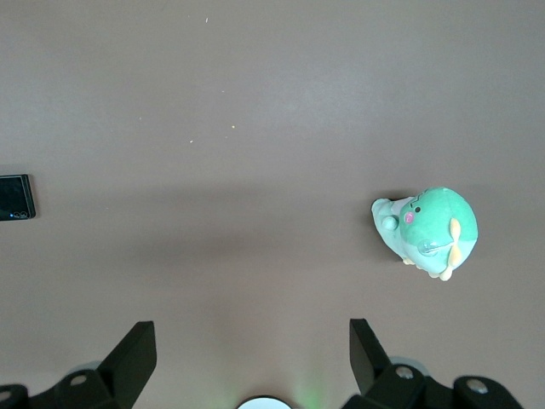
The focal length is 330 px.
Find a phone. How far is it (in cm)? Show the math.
Location: (16, 196)
Opposite edges: (15, 174), (18, 219)
Apparent size = sqrt((18 - 15)**2 + (219 - 174)**2) = 45 px
Physical size ~ 8.5 cm
Depth = focal length * physical size / apparent size = 330 * 8.5 / 45 = 62.3 cm
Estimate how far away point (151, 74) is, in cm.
56.8
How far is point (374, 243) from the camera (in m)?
0.632
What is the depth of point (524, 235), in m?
0.626
